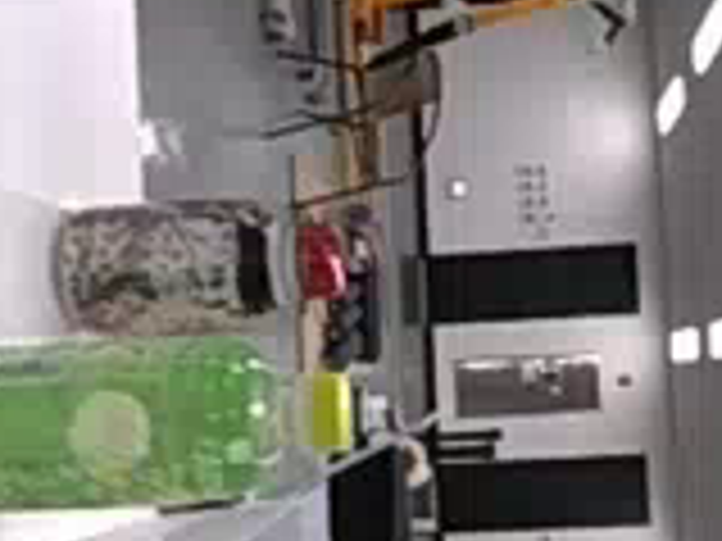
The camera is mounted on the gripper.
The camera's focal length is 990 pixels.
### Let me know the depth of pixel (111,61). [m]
0.577 metres

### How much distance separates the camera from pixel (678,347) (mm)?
6802 millimetres

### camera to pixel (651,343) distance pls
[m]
6.799 metres

